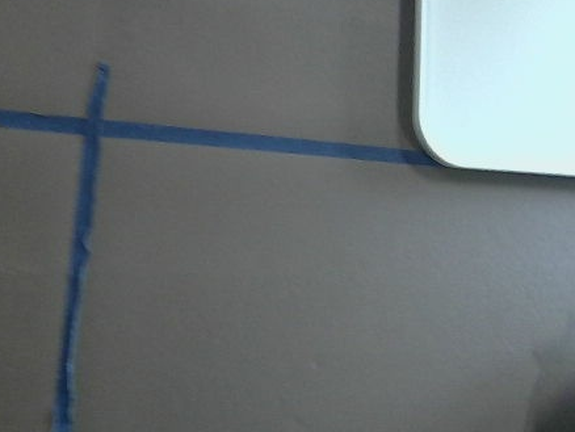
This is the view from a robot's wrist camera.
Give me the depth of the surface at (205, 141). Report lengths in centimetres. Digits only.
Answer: 36.2
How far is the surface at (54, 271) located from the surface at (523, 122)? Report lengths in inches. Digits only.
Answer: 12.9
